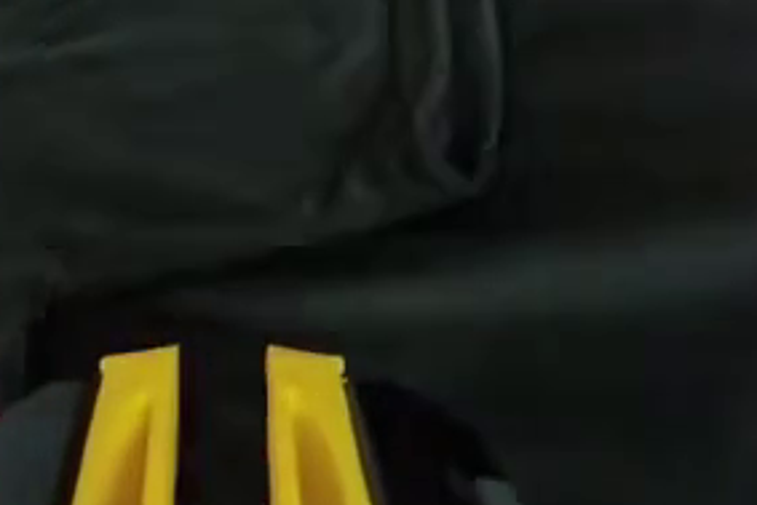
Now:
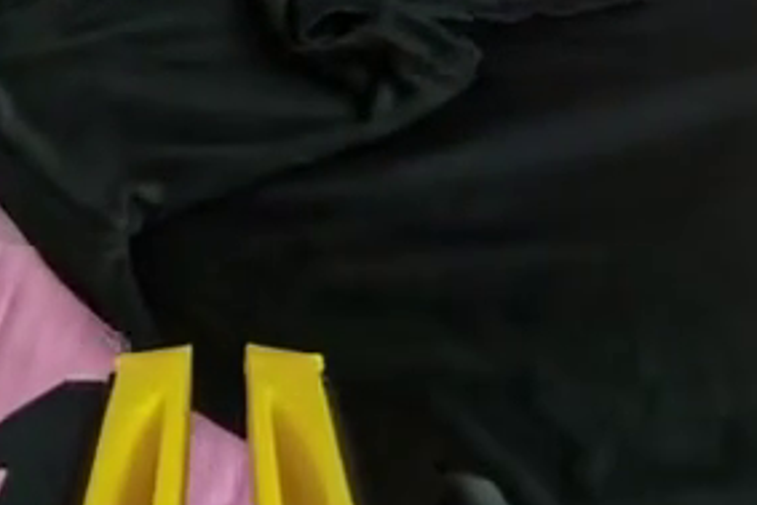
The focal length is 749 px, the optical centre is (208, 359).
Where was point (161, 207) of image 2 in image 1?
[67, 291]
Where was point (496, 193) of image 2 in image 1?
[446, 352]
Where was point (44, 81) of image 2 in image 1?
out of view
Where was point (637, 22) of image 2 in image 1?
[713, 99]
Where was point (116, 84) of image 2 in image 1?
[53, 122]
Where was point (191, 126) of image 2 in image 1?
[110, 193]
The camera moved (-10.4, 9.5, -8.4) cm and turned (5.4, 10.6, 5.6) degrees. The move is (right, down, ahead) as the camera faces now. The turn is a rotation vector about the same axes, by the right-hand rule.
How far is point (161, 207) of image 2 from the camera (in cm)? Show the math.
Match in image 1: (67, 291)
Lens distortion: small
With the camera's turn undone = (67, 291) rotated by (-5.4, -10.6, -5.6) degrees = (-85, 382)
Shift in x = -85 - 161 = -246 px
Pixels from centre = -85 - 208 = -293 px
Depth = (focal length · move right - pixels from centre · move ahead) / shift = (749 · (-10.4) - (-293) · (-8.4)) / (-246) = (-7789.6 - 2461.2) / (-246) = -10250.8 / (-246) = 41.7 cm
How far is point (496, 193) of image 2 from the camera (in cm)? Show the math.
Match in image 1: (446, 352)
Lens distortion: too large to triangulate
Estimated depth ≈ 34.1 cm
